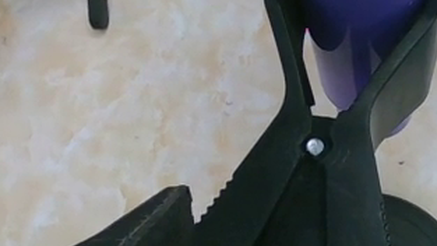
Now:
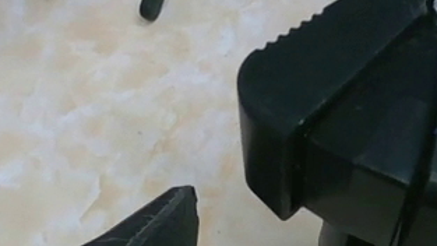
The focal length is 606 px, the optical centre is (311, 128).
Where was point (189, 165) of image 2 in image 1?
[189, 152]
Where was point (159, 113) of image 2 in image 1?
[146, 114]
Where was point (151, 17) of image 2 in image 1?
[103, 26]
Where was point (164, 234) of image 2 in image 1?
on the gripper
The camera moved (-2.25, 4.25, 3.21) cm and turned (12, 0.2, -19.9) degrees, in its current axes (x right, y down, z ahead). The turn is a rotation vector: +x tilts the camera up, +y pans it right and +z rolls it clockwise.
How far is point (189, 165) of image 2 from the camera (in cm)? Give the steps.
Match in image 1: (189, 152)
Lens distortion: small
Without the rotation = (189, 152) rotated by (-12, -0.2, 19.9) degrees = (161, 234)
Parallax in y = 234 - 165 = 69 px
Pixels from centre = 234 - 128 = 106 px
Depth = (focal length · move down - pixels from centre · move ahead) / parallax = (606 · 4.25 - 106 · 3.21) / 69 = (2575.5 - 340.26) / 69 = 2235.24 / 69 = 32.4 cm
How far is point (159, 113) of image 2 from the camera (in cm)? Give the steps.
Match in image 1: (146, 114)
Lens distortion: small
Without the rotation = (146, 114) rotated by (-12, -0.2, 19.9) degrees = (135, 183)
Parallax in y = 183 - 113 = 70 px
Pixels from centre = 183 - 128 = 55 px
Depth = (focal length · move down - pixels from centre · move ahead) / parallax = (606 · 4.25 - 55 · 3.21) / 70 = (2575.5 - 176.55) / 70 = 2398.95 / 70 = 34.3 cm
